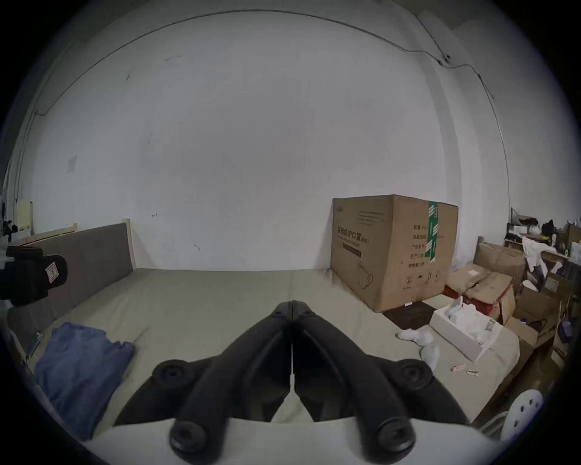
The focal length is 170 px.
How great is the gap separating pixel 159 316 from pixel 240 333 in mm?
357

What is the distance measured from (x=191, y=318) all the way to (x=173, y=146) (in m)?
1.07

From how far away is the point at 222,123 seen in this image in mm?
935

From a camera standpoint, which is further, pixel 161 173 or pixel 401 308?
pixel 161 173

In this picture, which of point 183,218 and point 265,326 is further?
point 183,218

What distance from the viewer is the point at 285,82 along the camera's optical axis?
92.5cm

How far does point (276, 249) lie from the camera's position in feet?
3.72

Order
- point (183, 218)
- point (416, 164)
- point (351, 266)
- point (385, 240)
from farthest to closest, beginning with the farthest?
point (416, 164)
point (183, 218)
point (351, 266)
point (385, 240)

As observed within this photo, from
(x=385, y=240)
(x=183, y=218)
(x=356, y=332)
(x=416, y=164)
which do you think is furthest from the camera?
(x=416, y=164)

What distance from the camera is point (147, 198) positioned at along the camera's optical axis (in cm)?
92.8

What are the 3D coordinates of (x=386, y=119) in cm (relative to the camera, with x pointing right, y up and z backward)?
(77.9, 92.2, -105.2)

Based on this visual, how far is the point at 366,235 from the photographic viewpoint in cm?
74.8

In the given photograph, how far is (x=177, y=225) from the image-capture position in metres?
1.00

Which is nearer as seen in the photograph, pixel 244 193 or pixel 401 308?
pixel 401 308

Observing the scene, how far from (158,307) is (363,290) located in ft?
3.12

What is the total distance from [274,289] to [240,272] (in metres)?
0.33

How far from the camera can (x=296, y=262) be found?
3.827 ft

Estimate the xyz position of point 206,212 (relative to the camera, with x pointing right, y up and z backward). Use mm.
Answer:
(-540, 135, -1023)

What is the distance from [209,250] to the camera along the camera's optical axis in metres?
1.06

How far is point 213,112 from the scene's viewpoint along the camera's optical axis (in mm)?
908

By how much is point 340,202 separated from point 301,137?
503mm

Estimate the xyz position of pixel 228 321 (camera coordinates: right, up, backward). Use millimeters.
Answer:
(-235, -335, -566)

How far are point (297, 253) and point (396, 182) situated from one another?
37.69 inches
